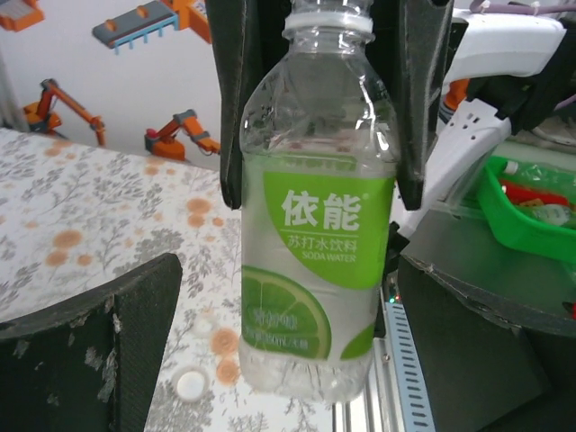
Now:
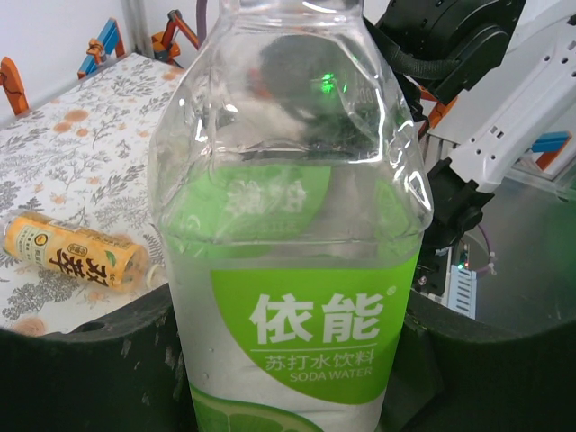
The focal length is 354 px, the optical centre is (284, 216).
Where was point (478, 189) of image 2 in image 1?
[398, 231]
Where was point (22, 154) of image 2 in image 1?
out of view
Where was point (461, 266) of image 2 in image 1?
[392, 300]
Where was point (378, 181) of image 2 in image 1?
moved
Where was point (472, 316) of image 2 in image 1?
[416, 349]
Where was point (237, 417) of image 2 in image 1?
moved
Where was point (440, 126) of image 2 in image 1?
hidden
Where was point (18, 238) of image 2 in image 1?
out of view
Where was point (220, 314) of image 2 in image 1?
moved
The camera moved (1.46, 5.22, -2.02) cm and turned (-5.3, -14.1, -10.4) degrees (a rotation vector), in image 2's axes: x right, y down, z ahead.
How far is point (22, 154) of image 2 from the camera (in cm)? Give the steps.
In image 1: out of view, so can't triangulate
Depth ~ 58.5 cm
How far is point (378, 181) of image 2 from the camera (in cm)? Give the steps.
In image 1: it moved, so can't triangulate
Depth ~ 6.7 cm
